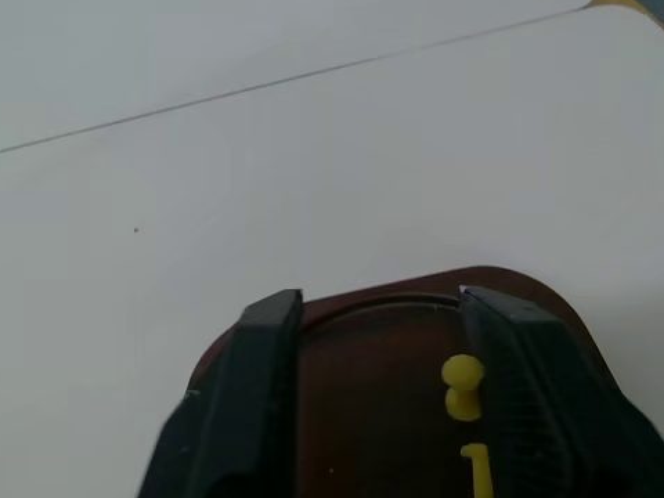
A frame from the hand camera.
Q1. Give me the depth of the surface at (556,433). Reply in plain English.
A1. 6.1 cm, roughly.

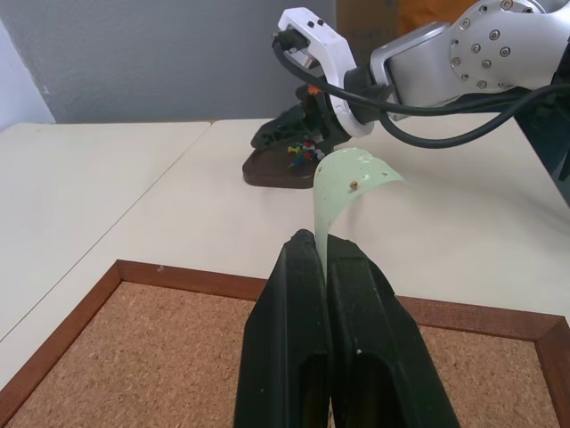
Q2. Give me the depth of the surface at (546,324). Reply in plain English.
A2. 18.4 cm, roughly.

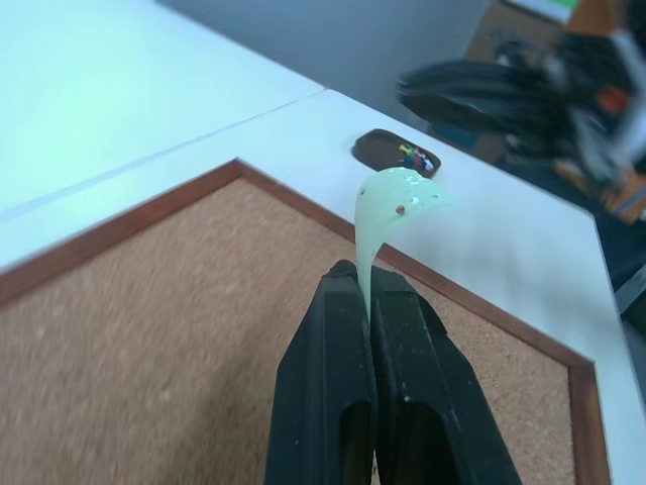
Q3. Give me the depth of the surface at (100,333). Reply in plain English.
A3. 16.9 cm, roughly.

